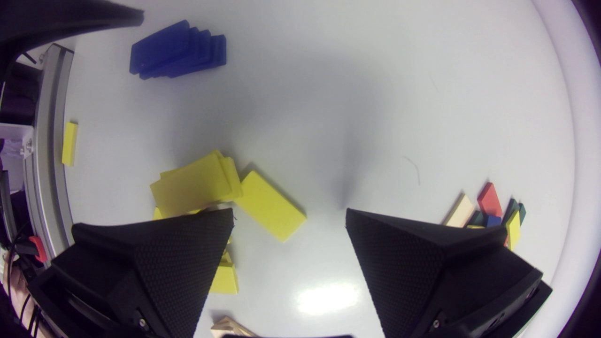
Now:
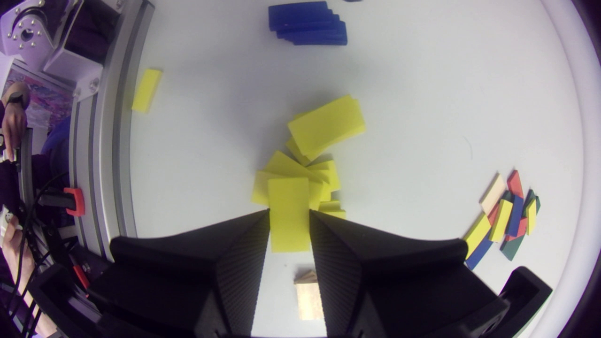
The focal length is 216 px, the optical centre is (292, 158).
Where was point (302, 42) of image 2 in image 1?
[177, 74]
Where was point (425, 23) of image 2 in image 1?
[344, 7]
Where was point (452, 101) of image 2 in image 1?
[385, 110]
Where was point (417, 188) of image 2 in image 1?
[332, 235]
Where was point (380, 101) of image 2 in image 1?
[268, 131]
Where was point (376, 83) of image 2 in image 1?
[263, 108]
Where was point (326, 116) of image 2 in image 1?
[179, 174]
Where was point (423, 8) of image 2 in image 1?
out of view
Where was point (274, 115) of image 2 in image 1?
[157, 165]
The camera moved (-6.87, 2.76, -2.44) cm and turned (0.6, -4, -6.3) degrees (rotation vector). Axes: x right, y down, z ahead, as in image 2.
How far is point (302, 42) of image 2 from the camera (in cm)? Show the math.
Same point in image 1: (177, 74)
Lens distortion: too large to triangulate
Depth by eye ~ 14.8 cm
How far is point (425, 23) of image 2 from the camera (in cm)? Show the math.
Same point in image 1: (344, 7)
Lens distortion: too large to triangulate
Depth by eye ~ 14.3 cm
